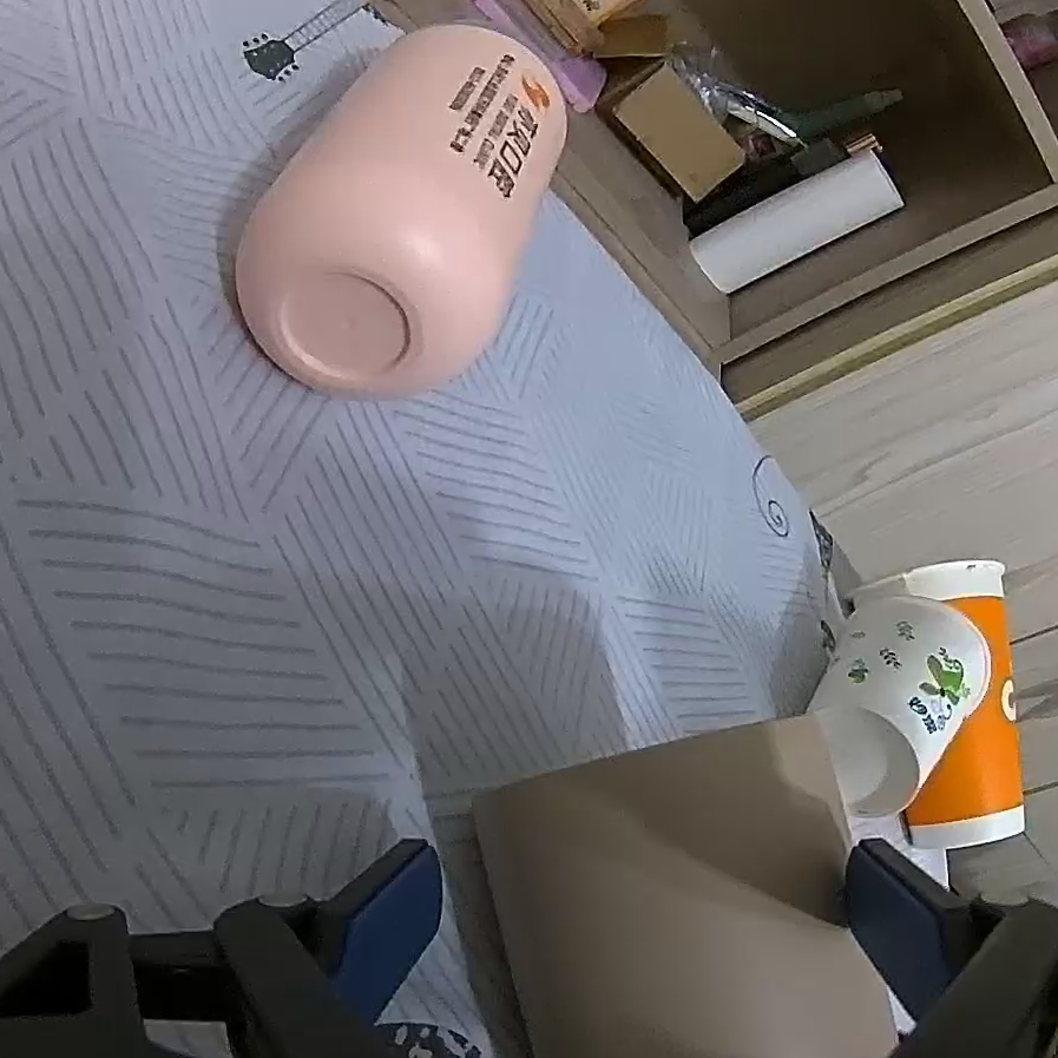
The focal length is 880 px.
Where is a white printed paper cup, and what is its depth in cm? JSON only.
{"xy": [909, 670], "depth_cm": 32.7}
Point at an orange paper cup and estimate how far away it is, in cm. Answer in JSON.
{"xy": [968, 803], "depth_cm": 39.5}
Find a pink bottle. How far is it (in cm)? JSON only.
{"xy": [379, 255], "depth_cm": 15.0}
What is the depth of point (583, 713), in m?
0.236
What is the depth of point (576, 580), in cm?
25.3
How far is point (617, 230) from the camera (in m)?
0.599
